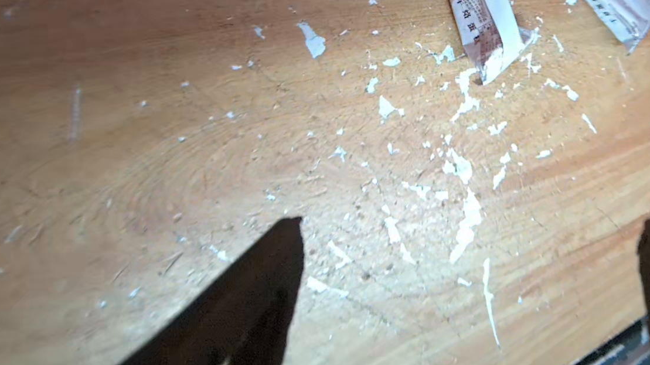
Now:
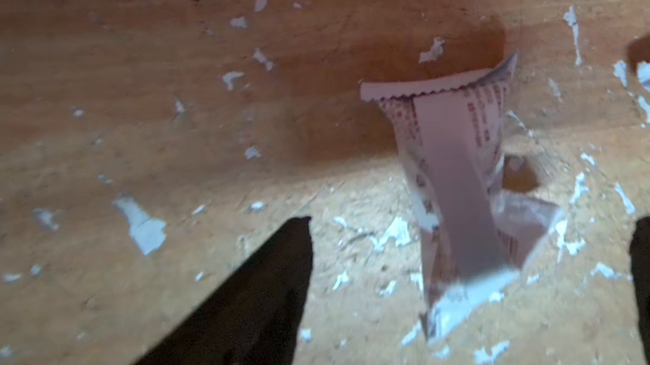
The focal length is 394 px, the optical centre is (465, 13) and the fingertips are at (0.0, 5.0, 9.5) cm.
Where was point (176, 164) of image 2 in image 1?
[332, 4]
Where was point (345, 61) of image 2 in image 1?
out of view
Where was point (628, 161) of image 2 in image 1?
[559, 22]
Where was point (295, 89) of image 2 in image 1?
out of view
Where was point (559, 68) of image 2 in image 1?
out of view
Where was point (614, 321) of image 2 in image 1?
[557, 113]
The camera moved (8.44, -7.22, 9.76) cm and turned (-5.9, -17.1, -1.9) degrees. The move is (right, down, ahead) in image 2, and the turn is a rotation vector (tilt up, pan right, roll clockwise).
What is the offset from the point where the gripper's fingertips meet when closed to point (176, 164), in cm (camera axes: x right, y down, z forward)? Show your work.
Same point in image 1: (332, 4)
Lens distortion: small
Corrected for the turn = (332, 4) rotated by (5.9, 17.1, 1.9) degrees = (455, -38)
Disparity in x = 455 - 176 = 279 px
Pixels from centre = 455 - 465 = -10 px
Depth = (focal length * move right - pixels from centre * move ahead) / disparity = (394 * 8.44 - (-10) * 9.76) / 279 = (3325.36 - (-97.6)) / 279 = 3422.96 / 279 = 12.3 cm
Right of the camera ≈ -9.1 cm
Down from the camera ≈ 4.4 cm
From the fingertips = (right, down, depth) - fingertips = (-9.1, 4.4, 12.3) - (0.0, 5.0, 9.5) = (-9.1, -0.6, 2.8) cm
Would the fingertips close on that exact spot? no
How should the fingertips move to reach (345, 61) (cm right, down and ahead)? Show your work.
Same point in image 1: out of view, so can't triangulate
Depth ≈ 13.1 cm
Right of the camera = (x - centre x) * depth / focal length = (345 - 465) * 13.1 / 394 = -4.0 cm
Down from the camera = (y - centre y) * depth / focal length = (61 - 13) * 13.1 / 394 = 1.6 cm
From the fingertips = (right, down, depth) - fingertips = (-4.0, 1.6, 13.1) - (0.0, 5.0, 9.5) = (-4.0, -3.4, 3.6) cm
Would the fingertips close on that exact spot? no
